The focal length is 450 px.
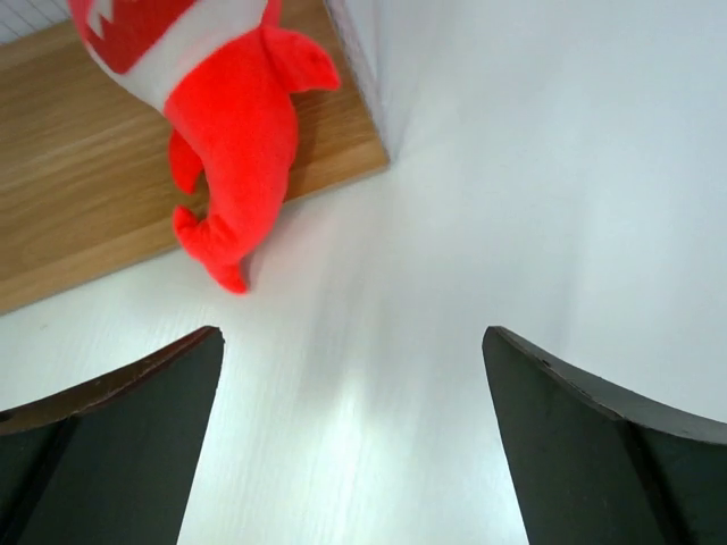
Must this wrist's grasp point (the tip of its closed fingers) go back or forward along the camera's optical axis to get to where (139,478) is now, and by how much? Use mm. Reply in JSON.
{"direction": "back", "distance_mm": 56}

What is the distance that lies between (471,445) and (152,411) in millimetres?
217

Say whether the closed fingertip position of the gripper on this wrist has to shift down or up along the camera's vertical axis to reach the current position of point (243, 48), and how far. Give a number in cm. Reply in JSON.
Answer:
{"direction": "up", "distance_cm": 13.2}

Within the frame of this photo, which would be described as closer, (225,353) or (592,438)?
(592,438)

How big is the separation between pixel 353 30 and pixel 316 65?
0.111 metres

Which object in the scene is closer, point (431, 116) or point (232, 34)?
point (232, 34)

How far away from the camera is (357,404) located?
0.917 feet

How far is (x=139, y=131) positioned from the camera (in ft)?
1.024

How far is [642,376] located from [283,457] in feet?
0.740

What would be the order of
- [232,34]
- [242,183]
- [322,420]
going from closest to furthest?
1. [232,34]
2. [242,183]
3. [322,420]

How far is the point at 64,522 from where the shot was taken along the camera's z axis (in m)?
0.071

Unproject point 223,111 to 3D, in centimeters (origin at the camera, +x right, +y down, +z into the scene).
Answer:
(-7.0, -8.3, 22.2)

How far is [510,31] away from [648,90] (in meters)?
0.102

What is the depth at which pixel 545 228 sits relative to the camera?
28.7 cm

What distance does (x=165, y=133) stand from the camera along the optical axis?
1.016ft

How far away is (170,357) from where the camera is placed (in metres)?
0.111

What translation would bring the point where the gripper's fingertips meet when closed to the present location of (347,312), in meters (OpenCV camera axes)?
(-0.007, 0.004, 0.141)

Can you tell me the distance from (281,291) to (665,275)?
0.244 m

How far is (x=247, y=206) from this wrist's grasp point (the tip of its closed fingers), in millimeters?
128

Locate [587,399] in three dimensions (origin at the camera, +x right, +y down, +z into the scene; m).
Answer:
(0.044, 0.024, 0.087)

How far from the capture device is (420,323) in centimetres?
28.4

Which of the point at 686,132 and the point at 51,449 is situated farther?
the point at 686,132

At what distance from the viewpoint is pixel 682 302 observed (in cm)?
27.2

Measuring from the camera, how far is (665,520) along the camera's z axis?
0.065 metres

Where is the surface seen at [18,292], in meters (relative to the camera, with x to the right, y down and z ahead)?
(-0.234, 0.011, 0.299)

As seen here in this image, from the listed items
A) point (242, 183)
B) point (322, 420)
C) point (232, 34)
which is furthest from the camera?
point (322, 420)

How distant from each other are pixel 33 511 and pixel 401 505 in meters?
0.239
